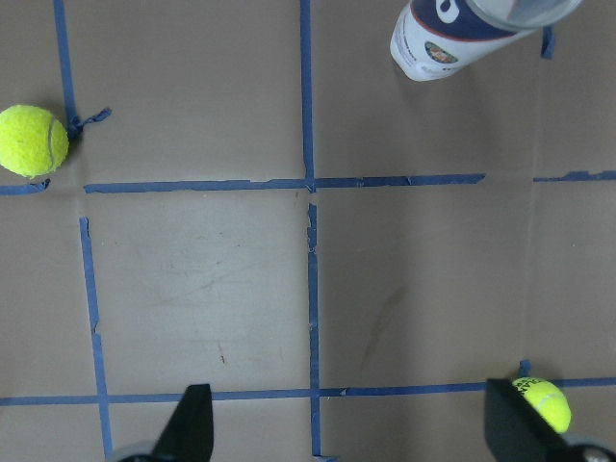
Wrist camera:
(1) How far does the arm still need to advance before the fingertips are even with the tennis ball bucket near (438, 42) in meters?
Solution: 0.189 metres
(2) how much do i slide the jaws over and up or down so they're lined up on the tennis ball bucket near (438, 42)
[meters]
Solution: 0.080 metres right, then 0.177 metres up
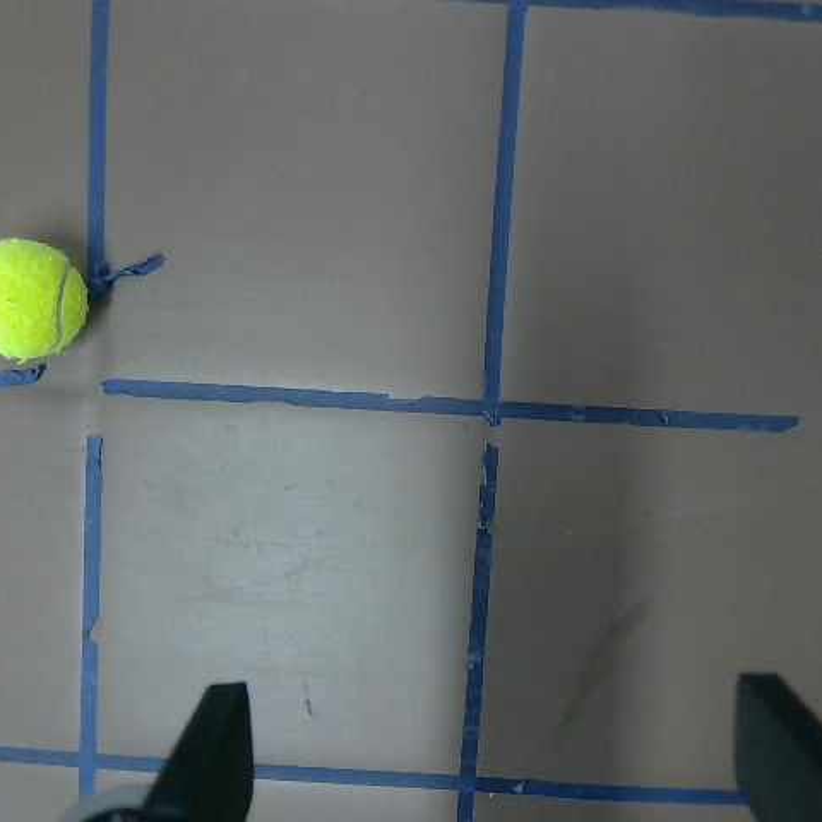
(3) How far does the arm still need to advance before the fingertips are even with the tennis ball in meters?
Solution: 0.264 metres
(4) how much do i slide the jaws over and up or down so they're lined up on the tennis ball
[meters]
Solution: 0.227 metres left, then 0.087 metres up
